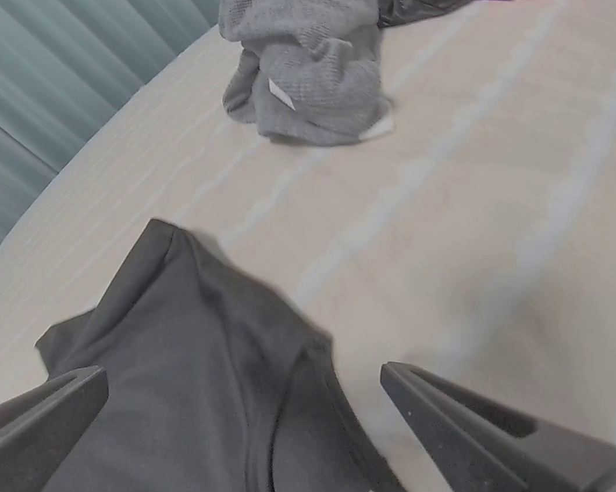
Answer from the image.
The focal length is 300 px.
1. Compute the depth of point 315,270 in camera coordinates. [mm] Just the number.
171
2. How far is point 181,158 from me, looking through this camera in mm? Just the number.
330
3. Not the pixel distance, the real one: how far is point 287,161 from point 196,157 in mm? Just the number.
137
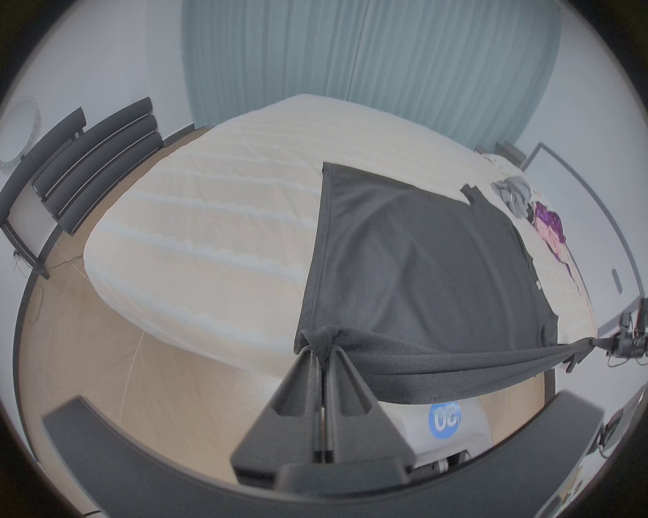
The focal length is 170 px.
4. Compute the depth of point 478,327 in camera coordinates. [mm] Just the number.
184
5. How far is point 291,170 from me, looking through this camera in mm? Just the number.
305
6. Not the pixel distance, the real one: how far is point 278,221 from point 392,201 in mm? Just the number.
199
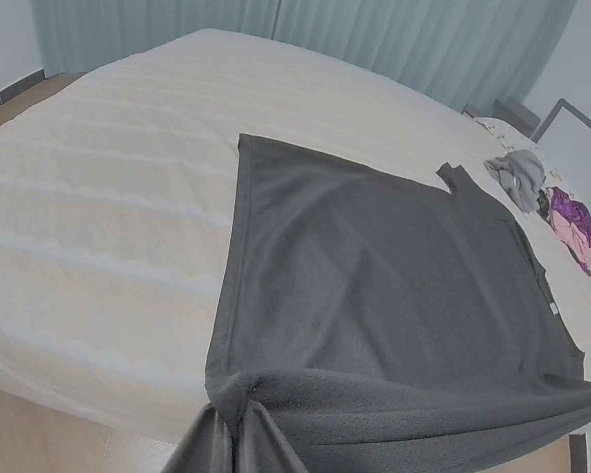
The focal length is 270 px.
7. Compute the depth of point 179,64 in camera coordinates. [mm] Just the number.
566
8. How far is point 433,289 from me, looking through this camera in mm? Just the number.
289
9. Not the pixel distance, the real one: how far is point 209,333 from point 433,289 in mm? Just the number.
246
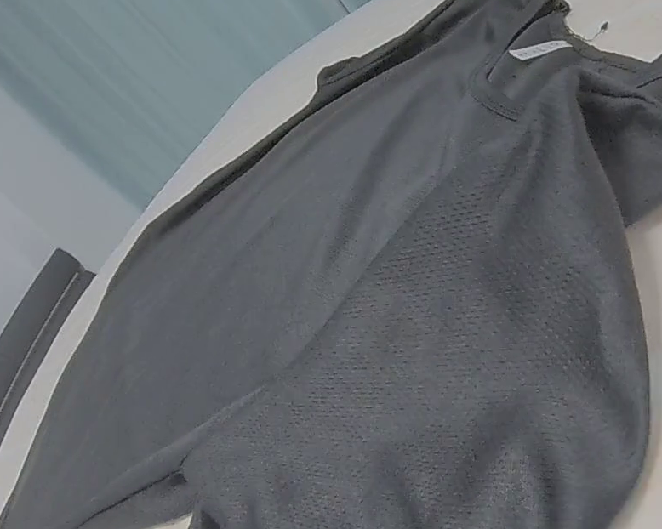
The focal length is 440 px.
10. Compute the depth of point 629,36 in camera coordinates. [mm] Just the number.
188
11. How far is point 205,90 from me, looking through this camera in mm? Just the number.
2011
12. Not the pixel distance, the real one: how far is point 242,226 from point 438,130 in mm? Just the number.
181
